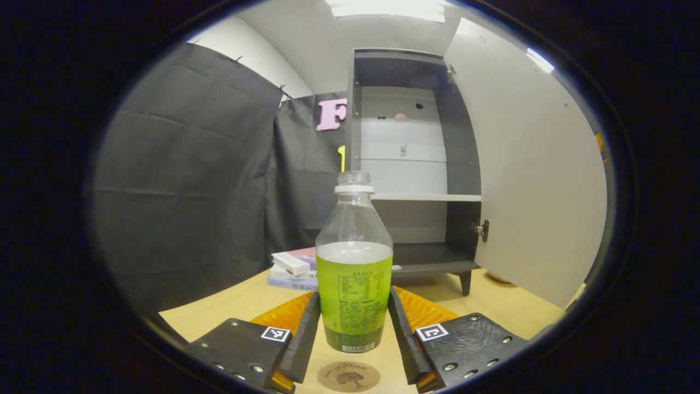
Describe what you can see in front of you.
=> Your two gripper fingers are on either side of a clear bottle with a green label, above a light wooden surface. Behind it stands a dark-framed cabinet with its pale door swung open, and some books or boxes lie to the left. Black curtains hang on the left, with a pink letter F near the cabinet.
Point (441, 179) — depth (m)?
=> 0.674 meters
distance from camera to point (421, 301) (m)?
=> 0.095 meters
What depth does the camera see the point at (407, 164) at (m)?
=> 0.692 meters
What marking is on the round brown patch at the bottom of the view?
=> It has a dark tree design with lettering curving above it.
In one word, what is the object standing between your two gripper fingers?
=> Bottle
